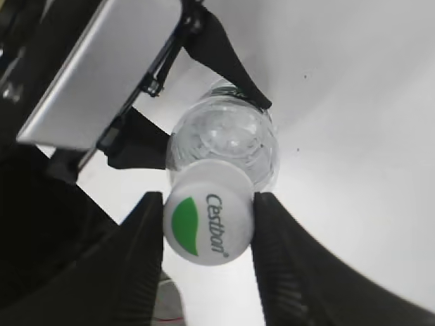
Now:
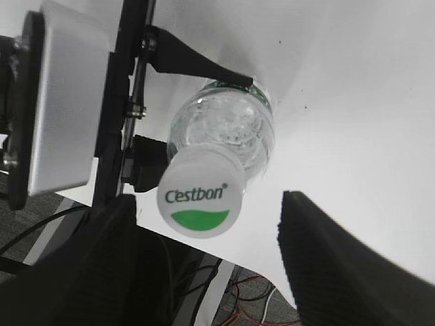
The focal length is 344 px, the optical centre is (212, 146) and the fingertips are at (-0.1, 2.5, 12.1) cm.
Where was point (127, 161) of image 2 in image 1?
[112, 130]
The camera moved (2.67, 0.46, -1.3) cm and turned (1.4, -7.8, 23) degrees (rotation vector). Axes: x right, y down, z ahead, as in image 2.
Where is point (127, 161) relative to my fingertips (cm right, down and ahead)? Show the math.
Same point in image 1: (112, 130)
Lens distortion: small
Corrected for the turn = (112, 130) rotated by (-1.4, 7.8, -23) degrees = (163, 169)
Parallax in x = 163 − 127 = 36 px
Pixels from centre = 163 − 212 = -49 px
Depth = (focal length × move right − pixels from centre × move ahead) ÷ parallax = (344 × 2.67 − (-49) × (-1.3)) ÷ 36 = (918.48 − 63.7) ÷ 36 = 854.78 ÷ 36 = 23.7 cm
Right of the camera = (x − centre x) × depth ÷ focal length = (127 − 212) × 23.7 ÷ 344 = -5.9 cm
Down from the camera = (y − centre y) × depth ÷ focal length = (161 − 146) × 23.7 ÷ 344 = 1.0 cm
From the fingertips = (right, down, depth) − fingertips = (-5.9, 1.0, 23.7) − (-0.1, 2.5, 12.1) = (-5.8, -1.5, 11.6) cm
Between the fingers? no
